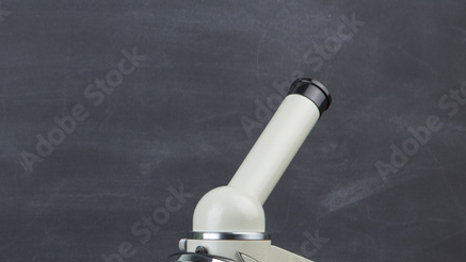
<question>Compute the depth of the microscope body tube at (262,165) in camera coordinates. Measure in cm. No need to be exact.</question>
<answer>101cm</answer>
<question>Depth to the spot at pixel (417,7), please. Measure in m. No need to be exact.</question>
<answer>1.19m</answer>
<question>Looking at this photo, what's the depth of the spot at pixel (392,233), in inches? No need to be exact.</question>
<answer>47in</answer>
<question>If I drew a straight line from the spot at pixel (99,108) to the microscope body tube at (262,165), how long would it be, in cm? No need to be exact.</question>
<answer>23cm</answer>
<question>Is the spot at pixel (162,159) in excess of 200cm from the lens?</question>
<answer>no</answer>
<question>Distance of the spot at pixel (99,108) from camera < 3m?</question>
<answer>yes</answer>
